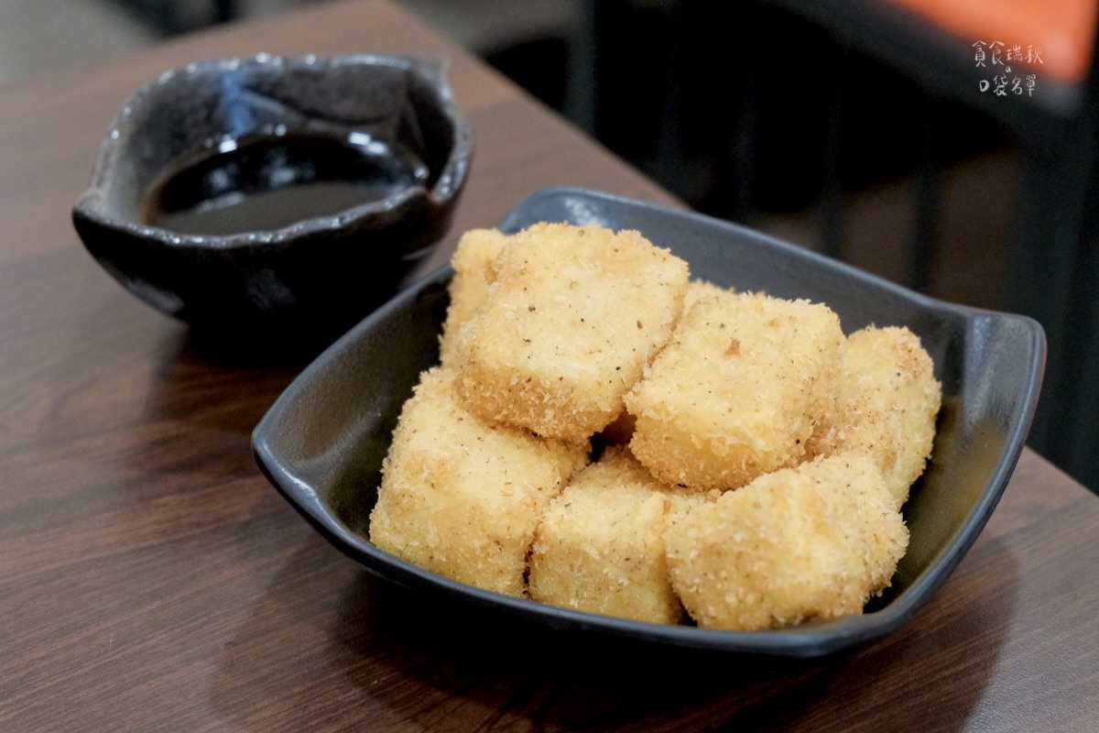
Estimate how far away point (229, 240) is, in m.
0.613
